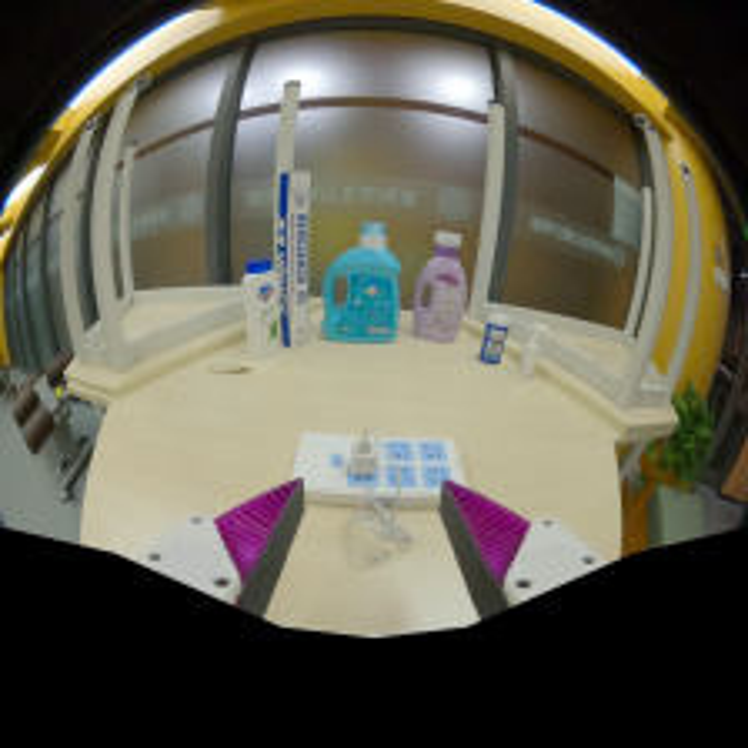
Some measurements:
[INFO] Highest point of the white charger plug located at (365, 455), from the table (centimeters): 7.7
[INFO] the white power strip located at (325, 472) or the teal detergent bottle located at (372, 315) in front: white power strip
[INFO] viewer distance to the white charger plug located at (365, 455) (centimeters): 29.9
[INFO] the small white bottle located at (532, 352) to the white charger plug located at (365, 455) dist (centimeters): 45.8
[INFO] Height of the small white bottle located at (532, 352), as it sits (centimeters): 12.1
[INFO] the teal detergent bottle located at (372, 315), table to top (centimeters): 24.6
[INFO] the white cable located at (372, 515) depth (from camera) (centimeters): 30.2
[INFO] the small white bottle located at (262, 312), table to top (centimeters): 18.9
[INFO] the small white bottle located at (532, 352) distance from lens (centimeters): 56.4
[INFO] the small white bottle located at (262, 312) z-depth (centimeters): 55.6
